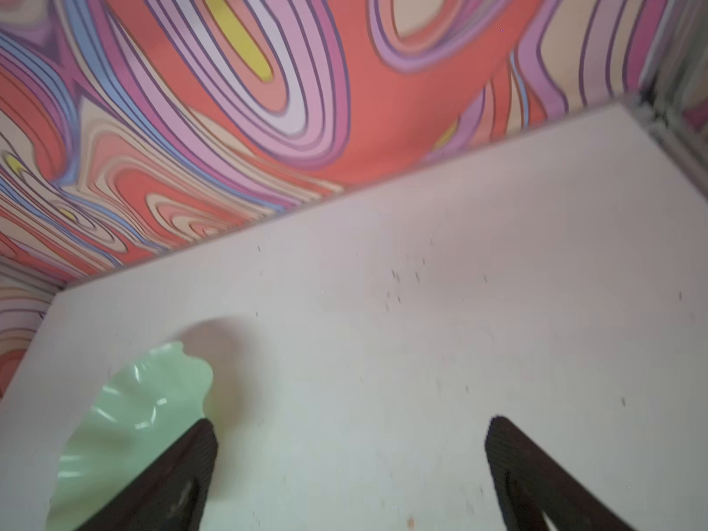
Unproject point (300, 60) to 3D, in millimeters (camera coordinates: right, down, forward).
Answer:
(-67, -237, 365)

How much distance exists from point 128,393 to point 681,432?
1.896ft

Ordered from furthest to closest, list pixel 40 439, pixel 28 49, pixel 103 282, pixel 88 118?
pixel 103 282, pixel 40 439, pixel 88 118, pixel 28 49

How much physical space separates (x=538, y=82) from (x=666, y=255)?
0.241 m

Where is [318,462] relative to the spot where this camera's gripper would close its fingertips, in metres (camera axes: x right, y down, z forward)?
(-0.034, 0.140, 0.214)

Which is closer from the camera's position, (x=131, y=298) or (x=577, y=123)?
(x=577, y=123)

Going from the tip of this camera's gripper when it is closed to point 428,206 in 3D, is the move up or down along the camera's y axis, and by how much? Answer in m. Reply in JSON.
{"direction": "up", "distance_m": 0.125}

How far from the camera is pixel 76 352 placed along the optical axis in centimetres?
55.8

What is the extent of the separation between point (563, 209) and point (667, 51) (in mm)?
204

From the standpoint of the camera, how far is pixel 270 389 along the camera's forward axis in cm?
36.7

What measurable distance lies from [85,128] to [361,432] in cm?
54.7

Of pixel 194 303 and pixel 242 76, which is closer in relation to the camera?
pixel 242 76

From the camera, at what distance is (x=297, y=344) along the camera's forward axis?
15.10 inches

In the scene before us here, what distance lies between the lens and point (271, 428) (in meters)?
0.344

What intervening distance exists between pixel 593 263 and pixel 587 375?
0.106 metres

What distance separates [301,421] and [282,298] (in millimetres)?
158

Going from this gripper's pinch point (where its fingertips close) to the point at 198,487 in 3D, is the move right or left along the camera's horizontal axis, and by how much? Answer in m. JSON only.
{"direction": "left", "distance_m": 0.040}

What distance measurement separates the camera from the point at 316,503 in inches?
11.47

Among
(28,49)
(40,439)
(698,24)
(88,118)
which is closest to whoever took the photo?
(698,24)

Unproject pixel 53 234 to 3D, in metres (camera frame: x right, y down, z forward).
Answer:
(-0.620, -0.060, 0.601)

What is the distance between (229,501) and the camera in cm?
32.2

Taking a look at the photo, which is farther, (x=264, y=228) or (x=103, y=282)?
(x=103, y=282)

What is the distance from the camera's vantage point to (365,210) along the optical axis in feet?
1.473

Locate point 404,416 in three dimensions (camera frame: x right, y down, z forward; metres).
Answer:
(0.050, 0.141, 0.299)

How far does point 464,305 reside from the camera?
1.075ft

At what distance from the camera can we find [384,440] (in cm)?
29.6

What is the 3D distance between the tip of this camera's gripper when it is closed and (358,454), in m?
0.240
